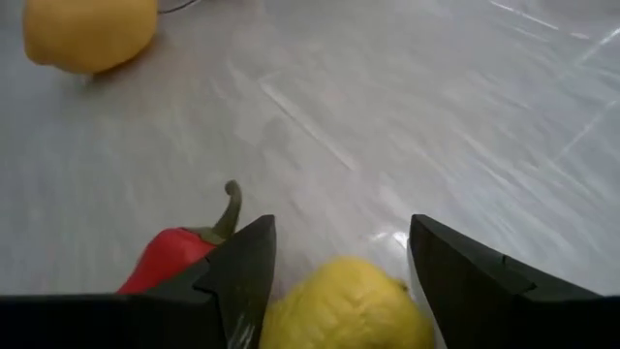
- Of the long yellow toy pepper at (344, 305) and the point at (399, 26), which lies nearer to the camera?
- It's the long yellow toy pepper at (344, 305).
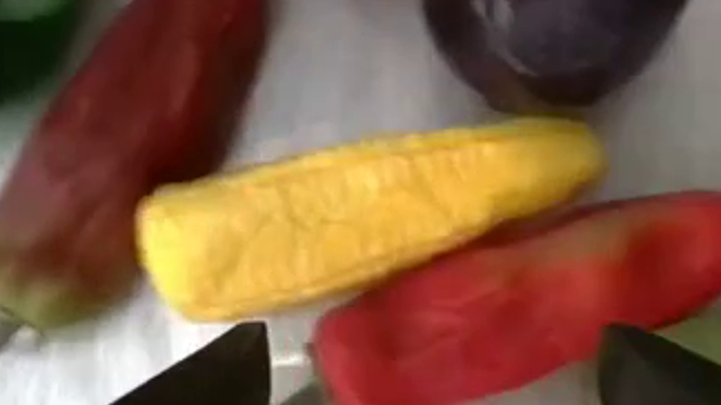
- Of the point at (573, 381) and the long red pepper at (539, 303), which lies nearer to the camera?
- It's the long red pepper at (539, 303).
